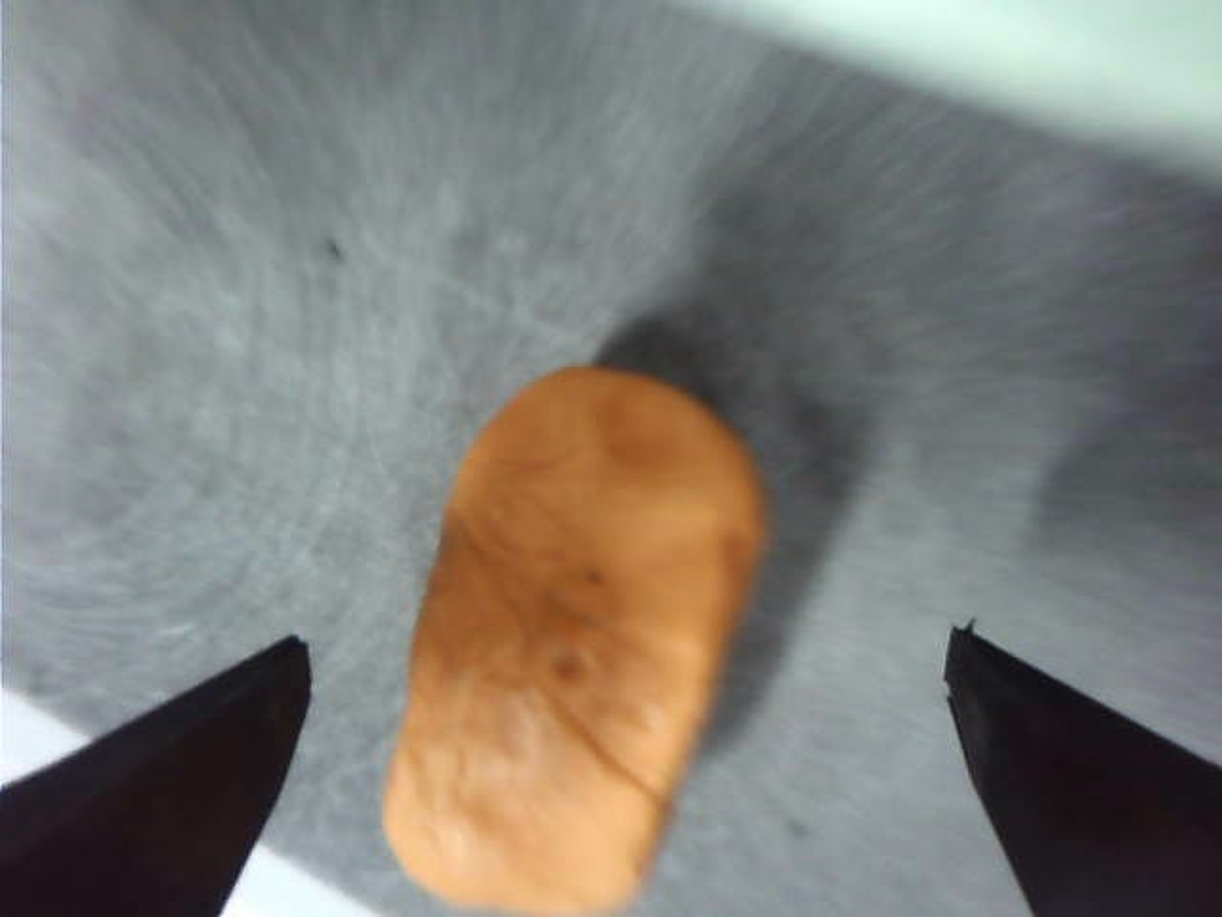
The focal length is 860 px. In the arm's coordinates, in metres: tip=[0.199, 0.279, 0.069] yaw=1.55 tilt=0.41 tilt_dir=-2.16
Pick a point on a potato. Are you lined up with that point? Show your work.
Potato: at (577, 627)
Where the gripper would land: (633, 662)
Gap right in the image ≈ -0.008 m
Gap up in the image ≈ 0.005 m
Image right, in the arm's axes = (cos(yaw), sin(yaw)) = (cos(1.55), sin(1.55)) = (0.021, 1.000)
Image up, in the arm's axes = (-sin(yaw), cos(yaw)) = (-1.000, 0.021)
Move = gap right · image right + gap up · image up = -0.008 · (0.021, 1.000) + 0.005 · (-1.000, 0.021) = (-0.005, -0.008) m
New position = tip + move = (0.199, 0.279) + (-0.005, -0.008) = (0.194, 0.271) m
Distance to move = √((-0.005)² + (-0.008)²) = 0.009 m
Lined up (within 0.02 m)? 0.009 < 0.02, so yes
